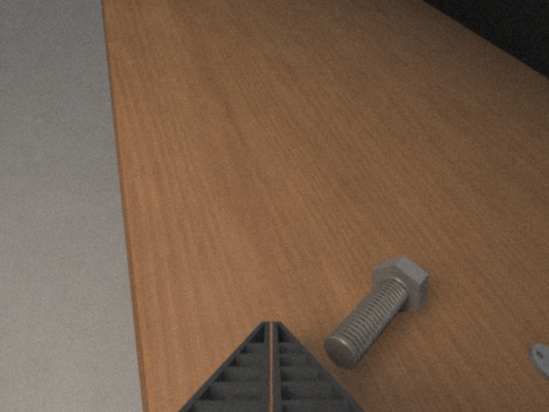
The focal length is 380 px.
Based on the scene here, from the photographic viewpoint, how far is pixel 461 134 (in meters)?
0.399

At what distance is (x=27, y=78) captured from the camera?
4.321 feet

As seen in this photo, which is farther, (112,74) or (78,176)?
(78,176)

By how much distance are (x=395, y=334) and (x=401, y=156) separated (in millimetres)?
180

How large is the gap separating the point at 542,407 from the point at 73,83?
1.566m

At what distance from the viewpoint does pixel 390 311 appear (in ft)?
0.567

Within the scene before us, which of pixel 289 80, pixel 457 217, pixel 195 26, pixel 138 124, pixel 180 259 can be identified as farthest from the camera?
pixel 195 26

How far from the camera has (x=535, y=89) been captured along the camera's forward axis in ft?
2.091

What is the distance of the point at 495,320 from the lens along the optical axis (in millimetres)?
212

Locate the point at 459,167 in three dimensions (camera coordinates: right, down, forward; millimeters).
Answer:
(166, -34, 339)

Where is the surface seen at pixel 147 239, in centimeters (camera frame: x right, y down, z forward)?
(-6.2, 1.6, 18.4)

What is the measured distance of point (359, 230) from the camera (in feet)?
0.772

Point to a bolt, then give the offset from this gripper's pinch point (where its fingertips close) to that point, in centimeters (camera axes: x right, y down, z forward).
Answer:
(377, 310), offset (4.7, -0.2, 2.2)

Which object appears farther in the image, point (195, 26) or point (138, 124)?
point (195, 26)

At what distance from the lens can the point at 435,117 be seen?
412mm

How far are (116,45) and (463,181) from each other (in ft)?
1.039

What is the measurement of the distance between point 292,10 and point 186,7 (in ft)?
0.605

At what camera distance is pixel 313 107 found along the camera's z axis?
0.343m
